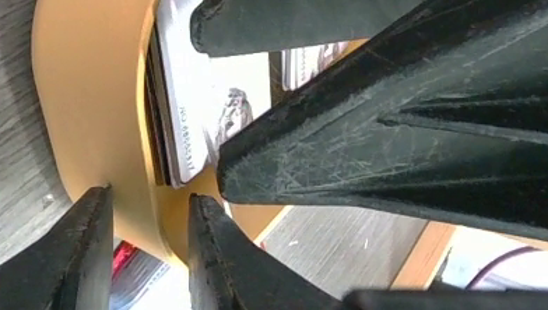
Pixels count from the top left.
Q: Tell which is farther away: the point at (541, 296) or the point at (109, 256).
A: point at (109, 256)
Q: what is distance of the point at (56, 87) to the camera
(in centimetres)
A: 13.9
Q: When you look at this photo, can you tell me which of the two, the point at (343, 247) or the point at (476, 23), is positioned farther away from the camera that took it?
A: point at (343, 247)
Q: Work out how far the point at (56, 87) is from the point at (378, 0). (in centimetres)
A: 8.5
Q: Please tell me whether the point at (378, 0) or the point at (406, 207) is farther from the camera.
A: point at (378, 0)
